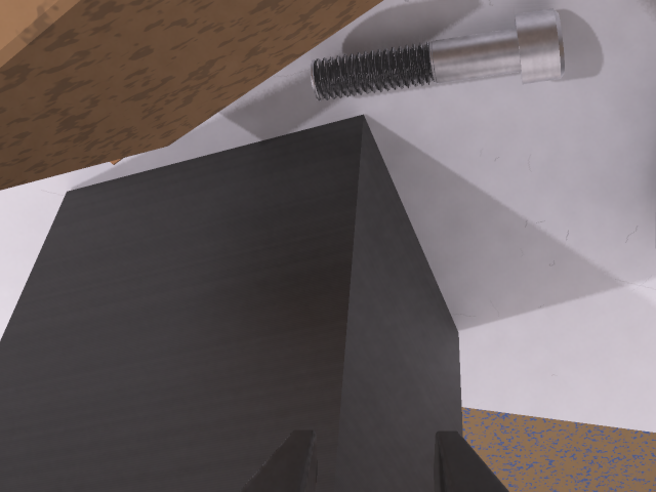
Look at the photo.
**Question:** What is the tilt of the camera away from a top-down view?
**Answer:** Approx. 45 degrees.

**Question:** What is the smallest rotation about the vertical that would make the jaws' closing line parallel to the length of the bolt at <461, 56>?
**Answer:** Approx. 12 degrees.

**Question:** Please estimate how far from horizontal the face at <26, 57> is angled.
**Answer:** Approx. 56 degrees.

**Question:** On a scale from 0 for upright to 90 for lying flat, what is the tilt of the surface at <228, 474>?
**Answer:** Approx. 0 degrees.

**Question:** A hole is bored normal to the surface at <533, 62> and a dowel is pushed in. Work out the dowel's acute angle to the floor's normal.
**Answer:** Approx. 9 degrees.

